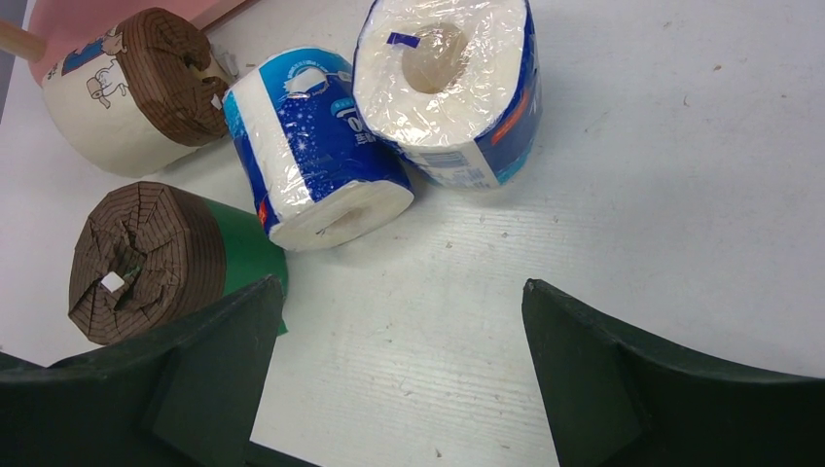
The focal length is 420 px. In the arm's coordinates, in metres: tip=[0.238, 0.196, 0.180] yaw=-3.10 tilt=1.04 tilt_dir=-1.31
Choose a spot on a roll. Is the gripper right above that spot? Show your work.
Roll: at (328, 177)
Going straight down, the gripper lands at: (486, 286)
Gap right in the image: about -0.078 m
Gap up in the image: about 0.065 m
Image right, in the arm's axes = (cos(yaw), sin(yaw)) = (cos(-3.10), sin(-3.10)) = (-0.999, -0.042)
Image up, in the arm's axes = (-sin(yaw), cos(yaw)) = (0.042, -0.999)
Move = gap right * image right + gap up * image up = -0.078 * (-0.999, -0.042) + 0.065 * (0.042, -0.999) = (0.081, -0.062) m
Goal = tip + move = (0.238, 0.196) + (0.081, -0.062) = (0.319, 0.134) m
Length of the move = sqrt(0.081^2 + (-0.062)^2) = 0.102 m
Lined up (within 0.02 m)? 0.102 >= 0.02, so no
